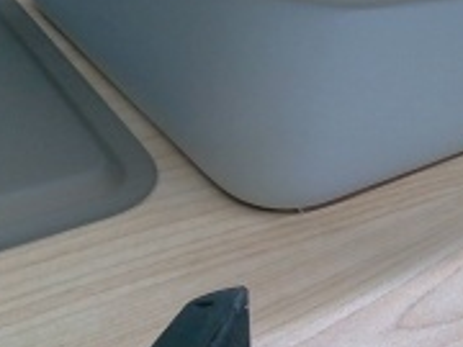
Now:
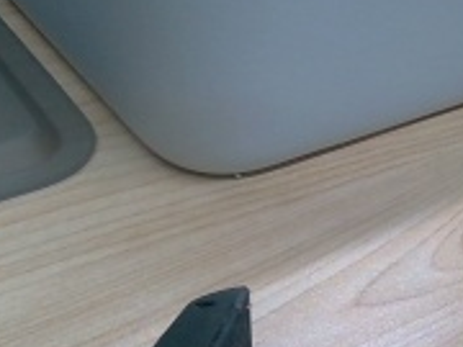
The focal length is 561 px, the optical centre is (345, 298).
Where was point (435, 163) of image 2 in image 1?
out of view
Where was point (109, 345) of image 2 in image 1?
out of view
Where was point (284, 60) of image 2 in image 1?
[334, 104]
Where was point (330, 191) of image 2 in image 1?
[371, 222]
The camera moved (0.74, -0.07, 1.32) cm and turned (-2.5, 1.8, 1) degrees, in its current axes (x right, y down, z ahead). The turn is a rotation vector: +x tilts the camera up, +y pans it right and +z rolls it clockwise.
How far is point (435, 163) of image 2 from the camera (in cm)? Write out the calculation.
In image 1: out of view, so can't triangulate
Depth ~ 21.4 cm
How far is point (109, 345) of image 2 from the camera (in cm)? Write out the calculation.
In image 1: out of view, so can't triangulate
Depth ~ 13.5 cm
